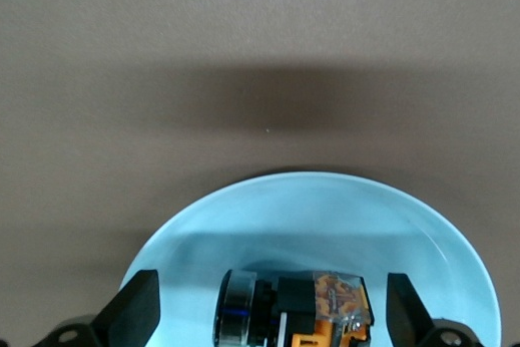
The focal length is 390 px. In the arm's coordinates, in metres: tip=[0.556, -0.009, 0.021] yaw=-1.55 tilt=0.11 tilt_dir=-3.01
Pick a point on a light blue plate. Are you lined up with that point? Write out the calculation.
Light blue plate: at (310, 200)
Where the gripper would land: (278, 252)
Offset right in the picture ≈ 0.016 m
Offset up in the picture ≈ 0.028 m
Picture right, in the arm's axes = (cos(yaw), sin(yaw)) = (cos(-1.55), sin(-1.55)) = (0.021, -1.000)
Picture up, in the arm's axes = (-sin(yaw), cos(yaw)) = (1.000, 0.021)
Move = offset right × picture right + offset up × picture up = 0.016 × (0.021, -1.000) + 0.028 × (1.000, 0.021) = (0.028, -0.015) m
Goal = tip + move = (0.556, -0.009) + (0.028, -0.015) = (0.584, -0.024) m
Length of the move = √(0.028² + (-0.015)²) = 0.032 m
Lined up (within 0.02 m)? 0.032 ≥ 0.02, so no
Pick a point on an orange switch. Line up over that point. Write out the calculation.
Orange switch: at (295, 325)
Where the gripper would land: (278, 252)
Offset right in the picture ≈ 0.008 m
Offset up in the picture ≈ -0.016 m
Picture right, in the arm's axes = (cos(yaw), sin(yaw)) = (cos(-1.55), sin(-1.55)) = (0.021, -1.000)
Picture up, in the arm's axes = (-sin(yaw), cos(yaw)) = (1.000, 0.021)
Move = offset right × picture right + offset up × picture up = 0.008 × (0.021, -1.000) + (-0.016) × (1.000, 0.021) = (-0.016, -0.008) m
Goal = tip + move = (0.556, -0.009) + (-0.016, -0.008) = (0.540, -0.017) m
Length of the move = √((-0.016)² + (-0.008)²) = 0.018 m
Lined up before moving (within 0.02 m)? 0.018 < 0.02, so yes
